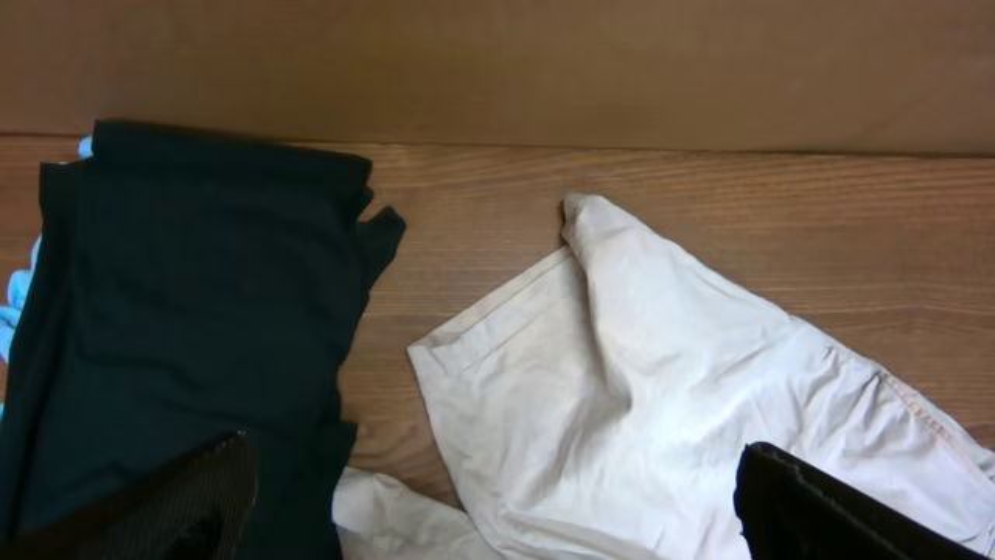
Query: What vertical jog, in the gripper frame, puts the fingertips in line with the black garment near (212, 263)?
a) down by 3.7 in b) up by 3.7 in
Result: a
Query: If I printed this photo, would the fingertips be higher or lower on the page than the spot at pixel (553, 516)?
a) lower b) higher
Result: b
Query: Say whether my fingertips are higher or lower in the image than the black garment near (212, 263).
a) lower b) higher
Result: a
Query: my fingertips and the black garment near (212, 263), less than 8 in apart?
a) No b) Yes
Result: a
